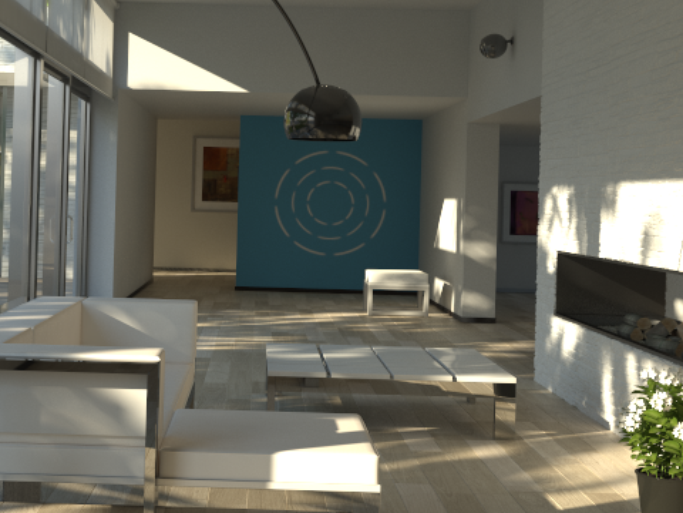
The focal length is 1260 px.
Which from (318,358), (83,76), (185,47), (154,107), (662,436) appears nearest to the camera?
(662,436)

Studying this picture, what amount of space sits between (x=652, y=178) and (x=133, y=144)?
8.60m

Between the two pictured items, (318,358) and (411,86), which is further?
(411,86)

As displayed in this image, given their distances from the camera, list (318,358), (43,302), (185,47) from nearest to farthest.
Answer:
(43,302) → (318,358) → (185,47)

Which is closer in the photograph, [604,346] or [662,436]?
[662,436]

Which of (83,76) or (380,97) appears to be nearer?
(83,76)

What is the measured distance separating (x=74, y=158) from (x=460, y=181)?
12.7ft

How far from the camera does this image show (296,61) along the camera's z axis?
1231cm

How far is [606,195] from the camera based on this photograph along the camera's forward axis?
6.88 m

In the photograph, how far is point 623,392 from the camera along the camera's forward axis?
21.3 ft

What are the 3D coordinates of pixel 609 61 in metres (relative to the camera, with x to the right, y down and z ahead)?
(1.43, -1.04, 6.84)

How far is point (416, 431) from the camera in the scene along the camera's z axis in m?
6.49

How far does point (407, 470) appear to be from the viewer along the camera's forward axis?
217 inches

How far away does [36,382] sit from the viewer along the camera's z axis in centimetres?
387

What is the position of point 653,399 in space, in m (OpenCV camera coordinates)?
(1.12, 0.51, 4.71)

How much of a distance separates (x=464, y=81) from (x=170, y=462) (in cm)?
899

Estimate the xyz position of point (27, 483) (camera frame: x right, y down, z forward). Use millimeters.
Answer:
(-970, 702, 3881)

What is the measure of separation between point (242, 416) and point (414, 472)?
1228 mm

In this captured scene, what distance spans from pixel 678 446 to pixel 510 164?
12.5 metres

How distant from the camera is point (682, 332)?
6635mm

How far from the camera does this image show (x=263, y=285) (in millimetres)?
15825

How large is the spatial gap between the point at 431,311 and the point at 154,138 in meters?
4.92

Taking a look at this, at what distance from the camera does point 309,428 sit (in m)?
4.36
